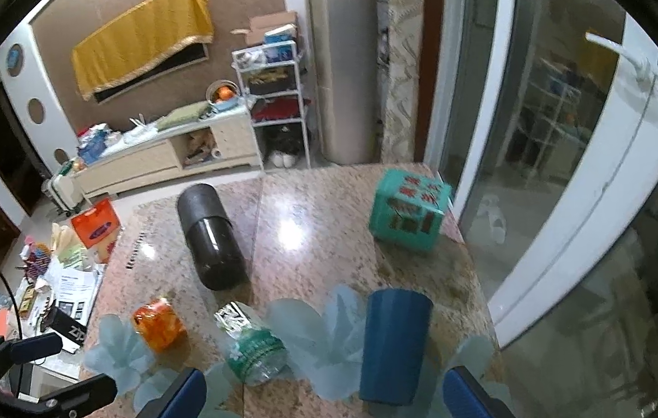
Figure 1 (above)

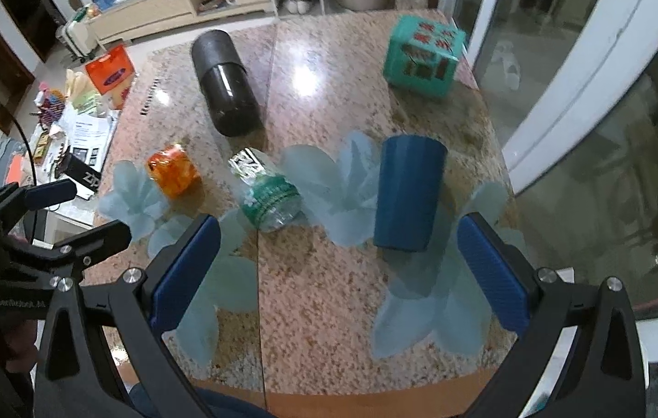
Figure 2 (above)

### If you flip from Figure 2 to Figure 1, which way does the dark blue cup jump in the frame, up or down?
down

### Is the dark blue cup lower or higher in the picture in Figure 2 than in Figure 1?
higher

